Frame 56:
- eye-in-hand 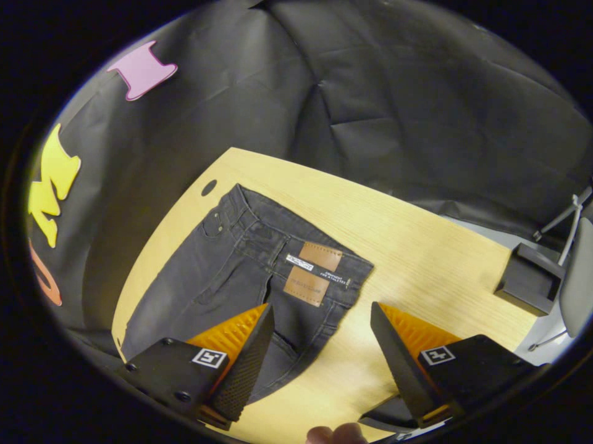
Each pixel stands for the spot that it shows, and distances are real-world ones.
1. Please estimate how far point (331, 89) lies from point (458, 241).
around 55.3 centimeters
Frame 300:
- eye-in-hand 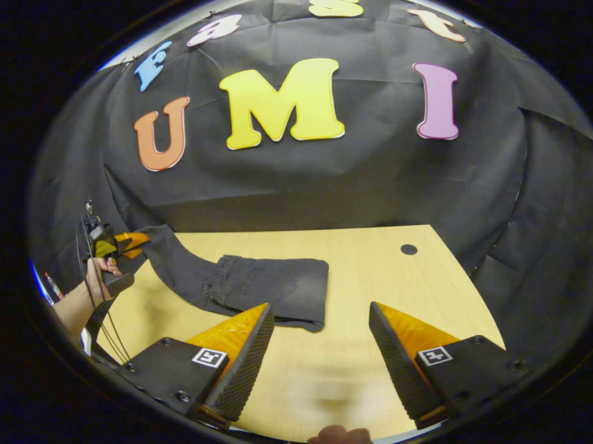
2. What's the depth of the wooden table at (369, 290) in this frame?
around 42.9 centimeters
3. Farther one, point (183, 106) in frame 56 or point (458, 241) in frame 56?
point (183, 106) in frame 56
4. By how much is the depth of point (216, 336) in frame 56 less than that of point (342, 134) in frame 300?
41.6 centimeters
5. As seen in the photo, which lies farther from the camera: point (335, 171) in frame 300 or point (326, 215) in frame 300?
point (326, 215) in frame 300
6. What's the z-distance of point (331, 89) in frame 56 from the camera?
around 44.7 centimeters
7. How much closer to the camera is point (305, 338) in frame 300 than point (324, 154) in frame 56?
24.2 centimeters
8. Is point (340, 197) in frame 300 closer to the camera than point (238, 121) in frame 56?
nope
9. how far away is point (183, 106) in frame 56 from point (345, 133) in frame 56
around 47.8 centimeters
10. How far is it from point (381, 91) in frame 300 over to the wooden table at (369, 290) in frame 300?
around 62.1 centimeters
